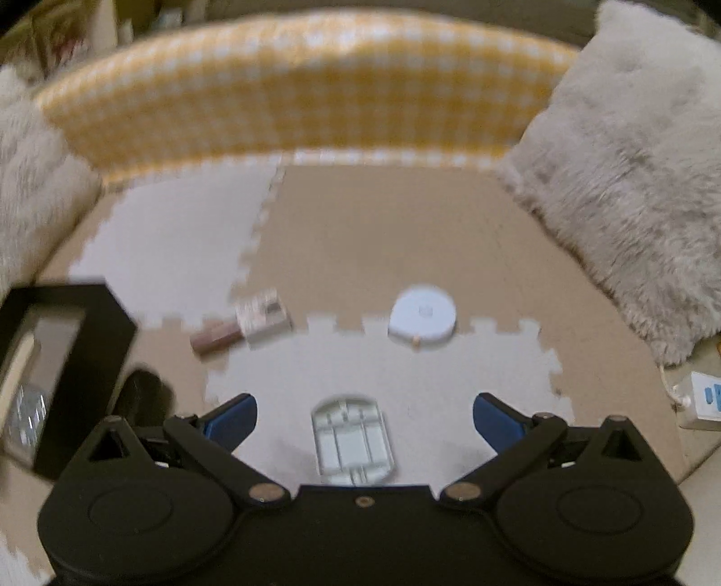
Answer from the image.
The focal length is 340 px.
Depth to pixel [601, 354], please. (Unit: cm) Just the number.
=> 26.5
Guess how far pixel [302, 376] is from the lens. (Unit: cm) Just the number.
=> 25.2
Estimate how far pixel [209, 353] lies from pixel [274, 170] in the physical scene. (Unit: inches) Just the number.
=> 12.0
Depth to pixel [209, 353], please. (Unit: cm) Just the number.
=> 25.8
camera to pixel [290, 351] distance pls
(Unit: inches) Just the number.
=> 10.5
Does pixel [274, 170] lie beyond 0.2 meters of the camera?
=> Yes
